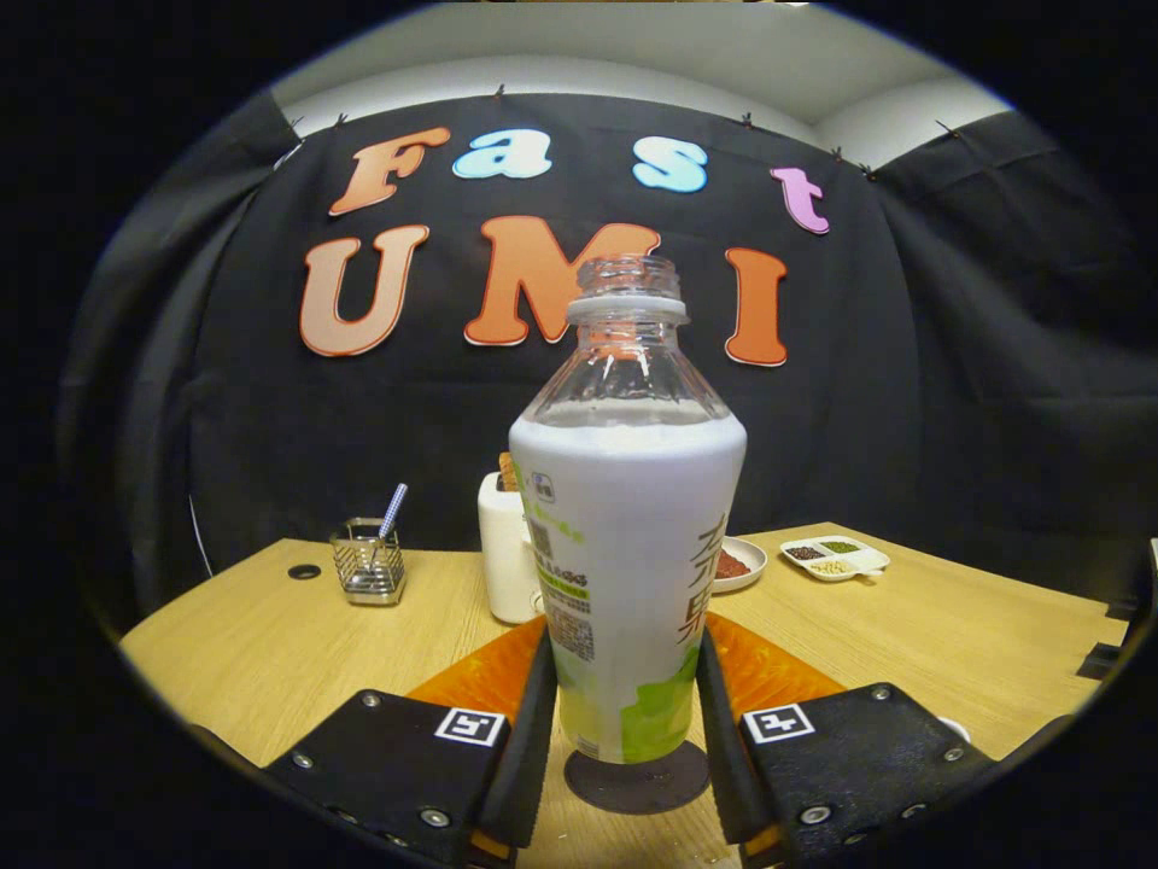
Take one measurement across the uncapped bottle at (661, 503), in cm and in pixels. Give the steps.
True size ≈ 5.0 cm
Endpoints: (528, 529), (736, 489)
Size in pixels = sqrt((736 - 528)^2 + (529 - 489)^2) = 212 px
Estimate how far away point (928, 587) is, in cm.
37.6
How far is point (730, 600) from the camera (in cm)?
41.3
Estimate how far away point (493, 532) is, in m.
0.345
